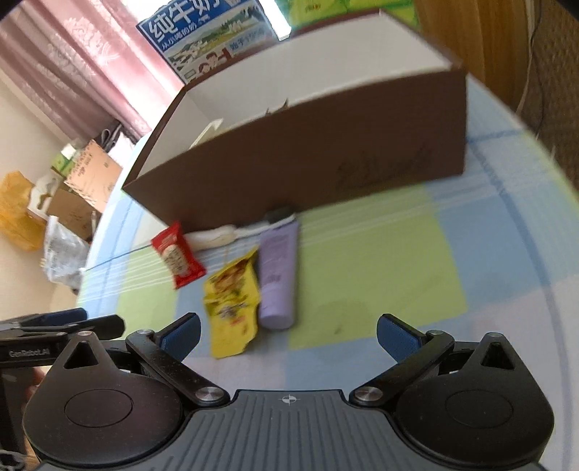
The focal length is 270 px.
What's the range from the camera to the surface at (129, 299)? about 350 mm
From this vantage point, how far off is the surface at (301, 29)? about 293 mm
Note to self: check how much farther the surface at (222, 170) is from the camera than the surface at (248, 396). about 174 mm
